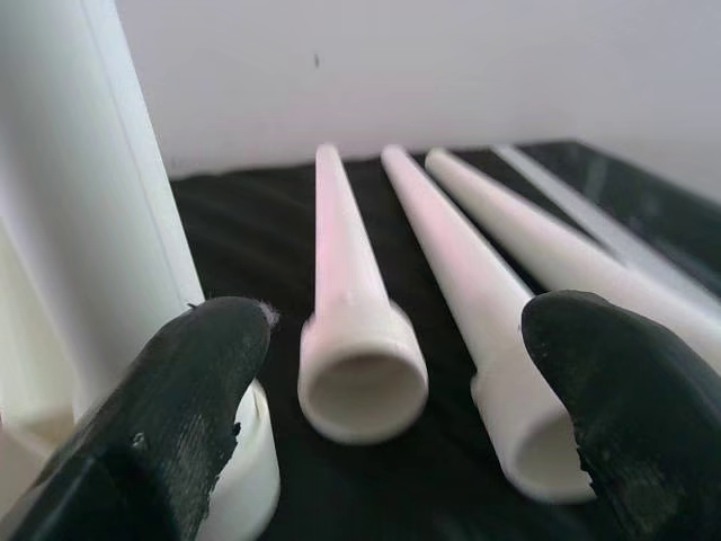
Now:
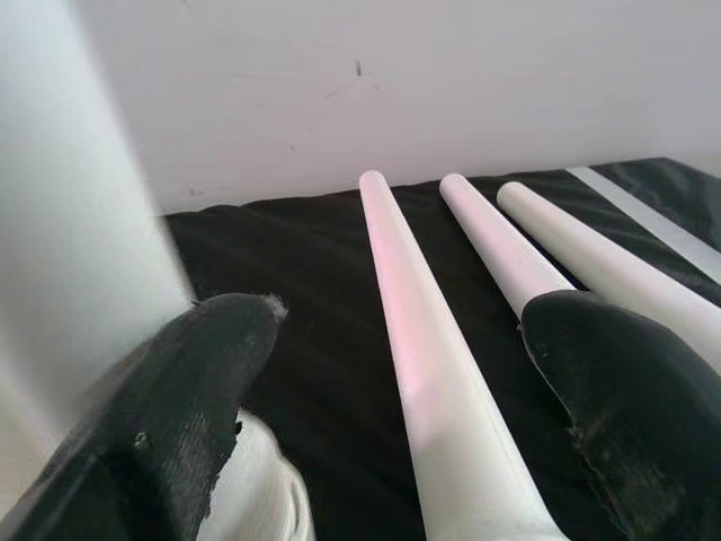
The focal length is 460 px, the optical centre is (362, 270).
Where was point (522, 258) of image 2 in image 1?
[423, 195]
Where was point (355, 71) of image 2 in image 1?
[313, 63]
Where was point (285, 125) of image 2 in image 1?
[255, 104]
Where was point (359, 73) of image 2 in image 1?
[317, 65]
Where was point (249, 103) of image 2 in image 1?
[225, 84]
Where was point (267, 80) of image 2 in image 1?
[240, 66]
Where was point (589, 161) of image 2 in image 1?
[510, 140]
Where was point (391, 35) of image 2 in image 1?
[343, 30]
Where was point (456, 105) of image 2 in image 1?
[399, 90]
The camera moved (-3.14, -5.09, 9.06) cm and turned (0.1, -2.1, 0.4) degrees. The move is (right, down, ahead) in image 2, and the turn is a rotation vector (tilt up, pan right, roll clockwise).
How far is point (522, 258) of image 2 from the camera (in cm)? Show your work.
Same point in image 1: (423, 195)
Lens distortion: small
With the camera's turn undone = (423, 195) rotated by (-0.1, 2.1, -0.4) degrees = (440, 195)
Parallax in x = 440 - 522 = -82 px
Pixels from centre = 440 - 362 = 78 px
Depth = (focal length · move right - pixels from centre · move ahead) / parallax = (460 · (-3.14) - 78 · 9.06) / (-82) = (-1444.4 - 706.68) / (-82) = -2151.08 / (-82) = 26.2 cm
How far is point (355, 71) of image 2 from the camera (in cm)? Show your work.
Same point in image 1: (313, 63)
Lens distortion: small
With the camera's turn undone = (313, 63) rotated by (-0.1, 2.1, -0.4) degrees = (329, 65)
Parallax in x = 329 - 355 = -26 px
Pixels from centre = 329 - 362 = -33 px
Depth = (focal length · move right - pixels from centre · move ahead) / parallax = (460 · (-3.14) - (-33) · 9.06) / (-26) = (-1444.4 - (-298.98)) / (-26) = -1145.42 / (-26) = 44.1 cm
